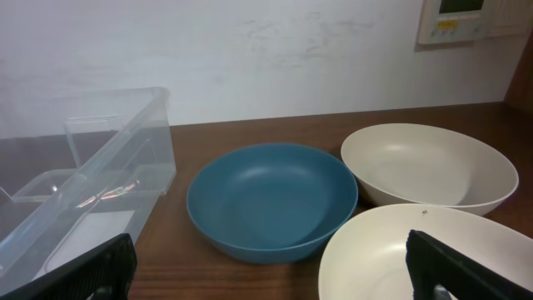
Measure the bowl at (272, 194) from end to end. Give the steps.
Physical span ≈ 18.9 cm
Opposite edges: (187, 203), (356, 203)
Apparent span = 356 − 187 = 169 px
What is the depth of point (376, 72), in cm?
57.0
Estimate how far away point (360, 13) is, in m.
0.515
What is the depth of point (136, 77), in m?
0.572
